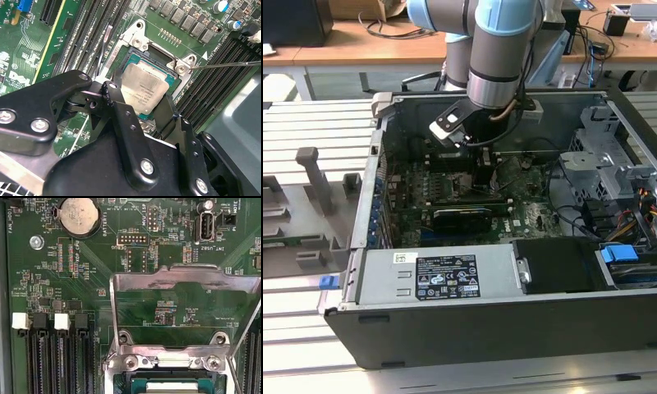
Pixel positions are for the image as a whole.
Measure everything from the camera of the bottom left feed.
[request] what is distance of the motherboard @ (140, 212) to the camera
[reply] 15.0 cm
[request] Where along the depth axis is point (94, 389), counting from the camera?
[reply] 15.8 cm
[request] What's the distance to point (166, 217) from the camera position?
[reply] 15.0 cm
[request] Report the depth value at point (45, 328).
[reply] 14.2 cm
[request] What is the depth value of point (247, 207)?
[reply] 14.8 cm
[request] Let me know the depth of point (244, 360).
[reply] 15.3 cm
